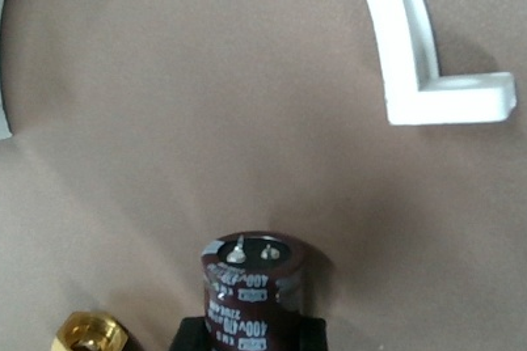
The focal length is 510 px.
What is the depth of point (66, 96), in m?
0.18
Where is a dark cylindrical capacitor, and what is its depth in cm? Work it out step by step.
Location: (254, 266)
Opposite edges: (206, 320), (299, 320)
Apparent size = 299 - 206 = 93 px
Real size ≈ 2.6 cm
Distance from the camera = focal length * real size / apparent size = 510 * 2.6 / 93 = 14.3 cm
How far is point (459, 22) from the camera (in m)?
0.13
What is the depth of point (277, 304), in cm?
13.8
